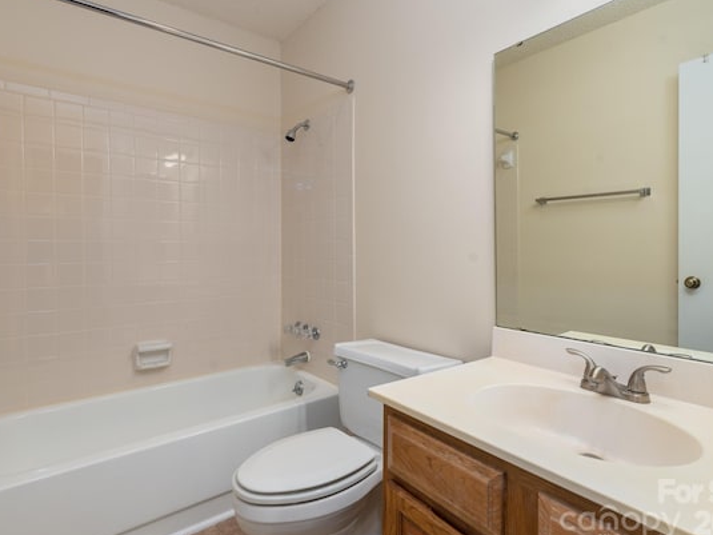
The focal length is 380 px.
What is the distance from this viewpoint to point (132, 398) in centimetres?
205

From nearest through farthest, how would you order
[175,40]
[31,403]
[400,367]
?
[400,367] < [31,403] < [175,40]

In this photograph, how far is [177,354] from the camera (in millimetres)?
2253

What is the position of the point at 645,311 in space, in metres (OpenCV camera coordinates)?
(0.77, 0.12, 0.99)

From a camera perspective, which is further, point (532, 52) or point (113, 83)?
point (113, 83)

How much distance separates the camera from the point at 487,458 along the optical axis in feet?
2.38

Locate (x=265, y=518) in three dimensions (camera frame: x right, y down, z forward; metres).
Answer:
(-0.27, 0.75, 1.13)

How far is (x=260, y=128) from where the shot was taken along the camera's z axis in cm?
254

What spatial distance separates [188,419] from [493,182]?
205 centimetres

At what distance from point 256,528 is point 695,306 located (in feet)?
4.46

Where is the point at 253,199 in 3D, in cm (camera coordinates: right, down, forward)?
(-67, -44, 252)

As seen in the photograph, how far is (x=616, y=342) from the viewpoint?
1.03 meters

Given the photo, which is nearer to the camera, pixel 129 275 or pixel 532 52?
pixel 532 52

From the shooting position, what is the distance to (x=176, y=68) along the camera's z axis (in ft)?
7.36

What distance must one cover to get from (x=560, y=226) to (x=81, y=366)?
2293 mm

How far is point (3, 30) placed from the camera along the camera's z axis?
1.81m

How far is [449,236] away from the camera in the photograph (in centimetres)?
147

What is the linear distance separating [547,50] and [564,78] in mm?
107

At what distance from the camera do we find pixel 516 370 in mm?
1143

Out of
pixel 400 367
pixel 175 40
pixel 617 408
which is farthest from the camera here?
pixel 175 40

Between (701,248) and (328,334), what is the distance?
5.50ft

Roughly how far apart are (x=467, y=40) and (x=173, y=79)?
5.56 feet
